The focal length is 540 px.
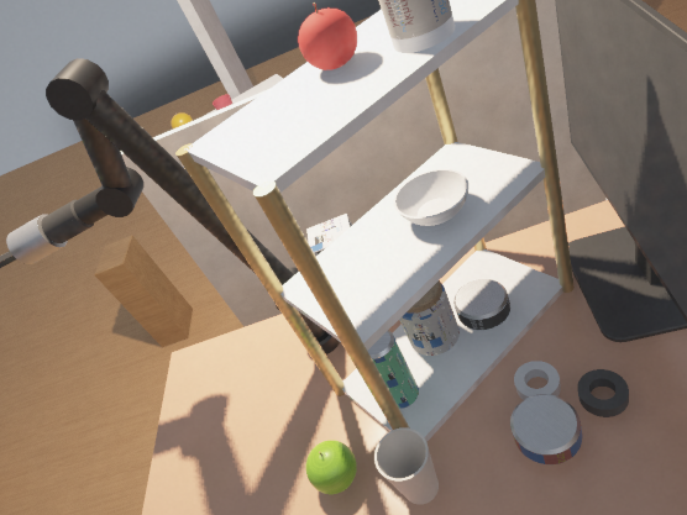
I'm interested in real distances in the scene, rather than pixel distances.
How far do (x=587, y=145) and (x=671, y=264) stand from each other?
298 millimetres

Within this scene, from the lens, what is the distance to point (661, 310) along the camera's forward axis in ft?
2.53

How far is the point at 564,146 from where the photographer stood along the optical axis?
4.252 feet

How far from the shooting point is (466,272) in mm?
956

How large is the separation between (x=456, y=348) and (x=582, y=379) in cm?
18.8

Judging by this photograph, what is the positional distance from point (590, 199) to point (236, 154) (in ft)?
3.76

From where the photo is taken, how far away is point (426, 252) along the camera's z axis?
681 millimetres

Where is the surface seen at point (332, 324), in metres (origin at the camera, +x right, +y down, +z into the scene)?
(-0.011, 0.070, 0.566)

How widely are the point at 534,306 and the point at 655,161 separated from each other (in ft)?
0.99

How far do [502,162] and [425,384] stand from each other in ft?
1.13

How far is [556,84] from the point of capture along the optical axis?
119.4 centimetres

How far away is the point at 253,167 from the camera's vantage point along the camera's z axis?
1.639 ft

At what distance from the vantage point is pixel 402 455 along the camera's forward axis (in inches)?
28.28

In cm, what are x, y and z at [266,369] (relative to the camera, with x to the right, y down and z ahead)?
(-14.0, 20.4, 98.1)

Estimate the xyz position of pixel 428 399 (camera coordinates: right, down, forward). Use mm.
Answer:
(125, 210, 801)

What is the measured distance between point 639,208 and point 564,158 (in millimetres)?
634

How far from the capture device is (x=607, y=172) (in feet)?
2.71

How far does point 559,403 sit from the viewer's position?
2.305 ft
